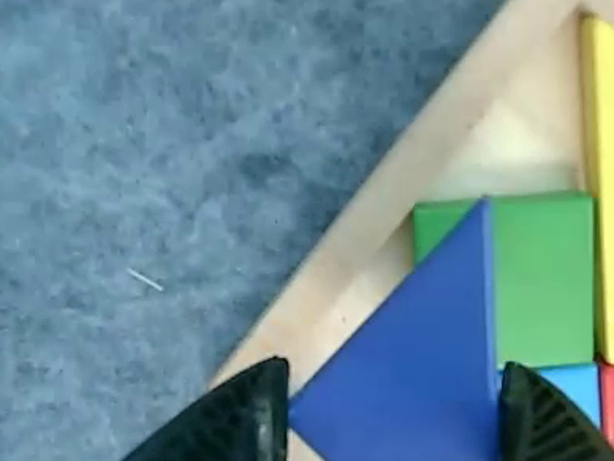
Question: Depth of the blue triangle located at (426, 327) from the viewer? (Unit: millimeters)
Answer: The depth is 109 mm.

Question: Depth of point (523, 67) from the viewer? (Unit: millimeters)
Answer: The depth is 133 mm.

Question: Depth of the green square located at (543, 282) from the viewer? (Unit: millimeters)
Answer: The depth is 140 mm.

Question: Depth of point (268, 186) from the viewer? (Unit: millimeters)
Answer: The depth is 150 mm.

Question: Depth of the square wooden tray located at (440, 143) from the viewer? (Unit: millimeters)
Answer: The depth is 137 mm.

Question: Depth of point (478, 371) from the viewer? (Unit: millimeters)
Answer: The depth is 108 mm.

